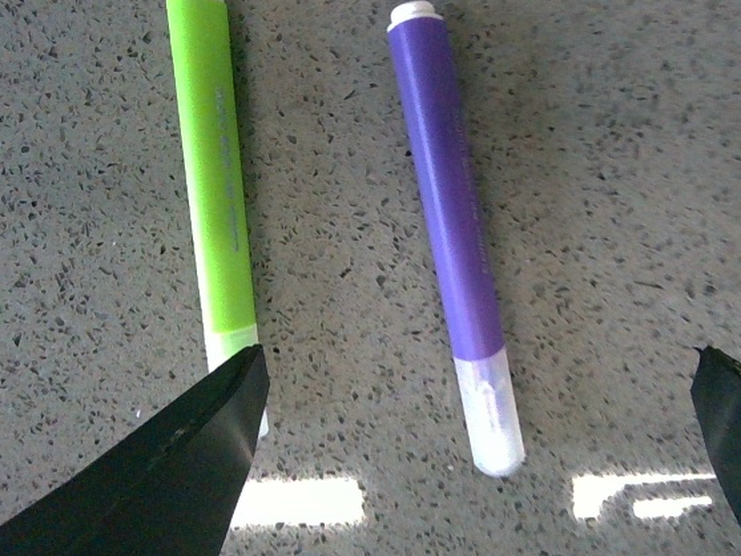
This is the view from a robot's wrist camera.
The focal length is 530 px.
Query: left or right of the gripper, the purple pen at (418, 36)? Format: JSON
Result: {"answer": "left"}
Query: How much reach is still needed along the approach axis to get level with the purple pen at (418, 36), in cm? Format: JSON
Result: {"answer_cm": 7.0}
